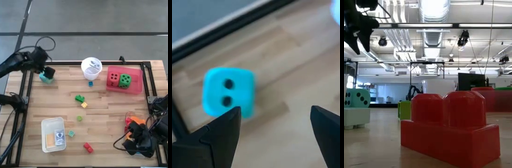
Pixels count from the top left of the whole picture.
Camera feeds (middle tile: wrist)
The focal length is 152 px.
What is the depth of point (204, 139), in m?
0.061
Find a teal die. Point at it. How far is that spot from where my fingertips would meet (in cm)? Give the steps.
Where the fingertips would meet: pixel (277, 111), depth: about 11.0 cm
Teal die: pixel (227, 91), depth: about 24.0 cm
Ahead = object depth - fingertip depth = 24.0 - 11.0 = 13.0 cm
Right of the fingertips: about -6.7 cm
Down from the fingertips: about -1.0 cm
Straight-line distance = sqrt(ahead^2 + right^2 + down^2) = sqrt(13.0^2 + (-6.7)^2 + (-1.0)^2) = 14.7 cm
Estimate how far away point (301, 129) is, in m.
0.314
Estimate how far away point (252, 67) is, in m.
0.326
